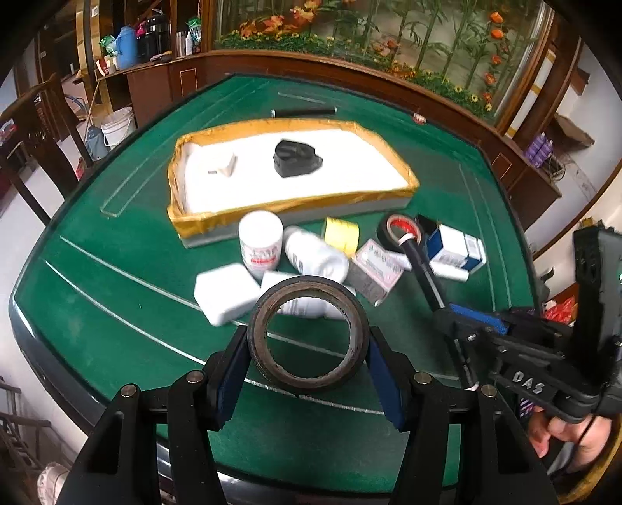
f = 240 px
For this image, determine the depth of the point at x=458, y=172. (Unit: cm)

That's 41.1 centimetres.

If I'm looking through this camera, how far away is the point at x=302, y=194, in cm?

Close to 28.7 centimetres.

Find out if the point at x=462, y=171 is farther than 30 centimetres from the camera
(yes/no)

yes

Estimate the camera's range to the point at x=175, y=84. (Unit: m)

About 0.973 metres.

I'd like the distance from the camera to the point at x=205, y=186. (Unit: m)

It's about 0.271 metres away.

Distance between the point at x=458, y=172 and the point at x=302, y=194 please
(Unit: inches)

14.7 inches

